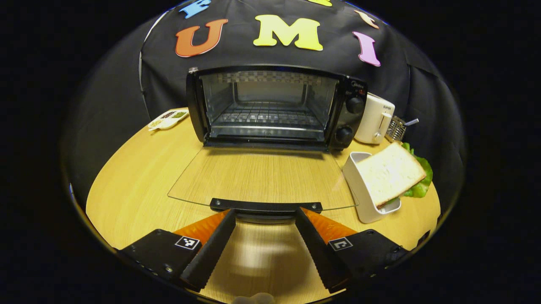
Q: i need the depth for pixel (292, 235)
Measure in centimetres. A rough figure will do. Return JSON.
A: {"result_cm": 15}
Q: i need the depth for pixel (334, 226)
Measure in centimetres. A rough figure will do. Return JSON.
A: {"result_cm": 9}
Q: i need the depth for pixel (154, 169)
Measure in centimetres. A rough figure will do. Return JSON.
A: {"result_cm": 22}
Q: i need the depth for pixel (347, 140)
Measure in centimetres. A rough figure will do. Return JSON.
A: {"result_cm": 24}
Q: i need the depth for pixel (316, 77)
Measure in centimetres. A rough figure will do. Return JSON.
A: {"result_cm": 18}
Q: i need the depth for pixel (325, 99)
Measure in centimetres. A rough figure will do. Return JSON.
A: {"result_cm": 24}
